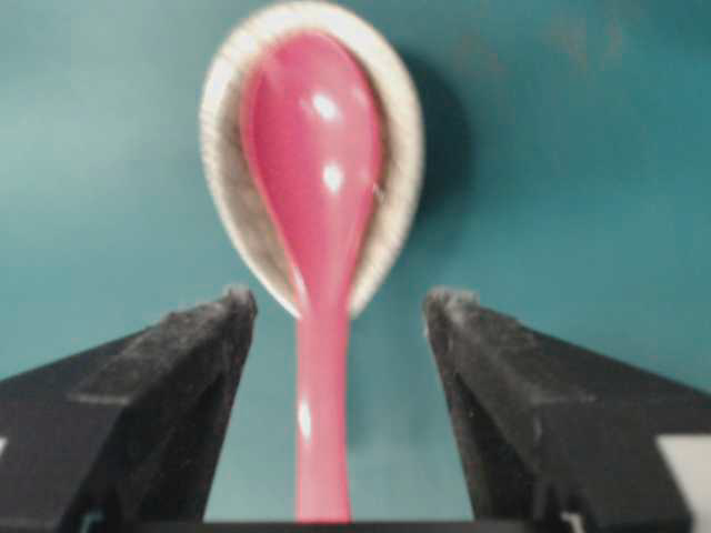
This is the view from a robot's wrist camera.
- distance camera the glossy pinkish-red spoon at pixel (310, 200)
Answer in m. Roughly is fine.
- Estimated at 0.22 m.
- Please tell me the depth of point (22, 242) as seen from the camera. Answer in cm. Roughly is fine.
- About 26 cm.
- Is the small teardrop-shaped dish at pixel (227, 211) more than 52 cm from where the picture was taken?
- no
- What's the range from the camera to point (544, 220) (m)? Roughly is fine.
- Its depth is about 0.23 m.
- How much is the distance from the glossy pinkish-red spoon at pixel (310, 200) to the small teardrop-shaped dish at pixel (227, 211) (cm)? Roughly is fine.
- They're about 3 cm apart.
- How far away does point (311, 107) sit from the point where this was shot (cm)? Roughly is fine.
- About 21 cm.
